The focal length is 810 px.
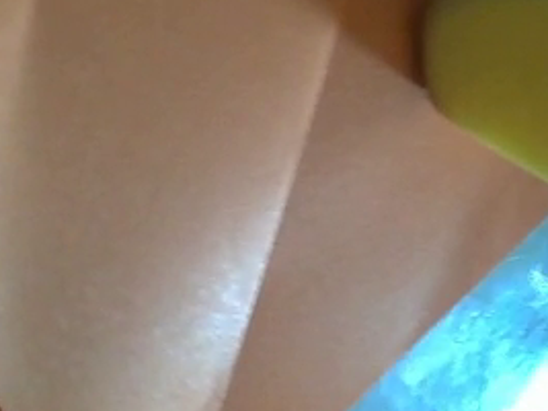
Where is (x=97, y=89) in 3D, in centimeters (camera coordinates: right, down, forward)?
(-1.6, -1.0, 7.1)

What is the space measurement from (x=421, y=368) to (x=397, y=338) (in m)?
0.013

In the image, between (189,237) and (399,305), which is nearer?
(189,237)

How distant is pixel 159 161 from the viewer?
78 mm

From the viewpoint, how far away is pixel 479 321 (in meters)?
0.139

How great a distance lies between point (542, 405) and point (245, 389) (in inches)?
3.73

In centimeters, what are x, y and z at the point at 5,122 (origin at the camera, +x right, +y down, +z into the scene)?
(-2.2, -0.7, 6.5)

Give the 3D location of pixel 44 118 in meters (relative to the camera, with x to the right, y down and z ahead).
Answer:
(-0.019, -0.007, 0.068)

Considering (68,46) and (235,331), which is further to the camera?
(235,331)

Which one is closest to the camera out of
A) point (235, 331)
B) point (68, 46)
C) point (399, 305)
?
point (68, 46)

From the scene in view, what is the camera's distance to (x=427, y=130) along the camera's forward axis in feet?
0.365

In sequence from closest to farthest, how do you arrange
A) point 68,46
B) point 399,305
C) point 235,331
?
point 68,46, point 235,331, point 399,305

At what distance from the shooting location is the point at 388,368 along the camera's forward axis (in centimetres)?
12.0

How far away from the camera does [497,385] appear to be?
0.489 ft

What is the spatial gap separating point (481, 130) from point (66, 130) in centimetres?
5.5

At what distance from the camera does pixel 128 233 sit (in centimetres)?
7.7

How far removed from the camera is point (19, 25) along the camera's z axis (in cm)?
6.5

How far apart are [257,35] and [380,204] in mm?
33

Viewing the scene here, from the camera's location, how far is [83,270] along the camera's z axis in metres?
0.074

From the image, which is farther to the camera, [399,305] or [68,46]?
[399,305]

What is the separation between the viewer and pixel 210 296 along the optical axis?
0.087 m

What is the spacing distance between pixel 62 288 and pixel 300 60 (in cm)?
3.6
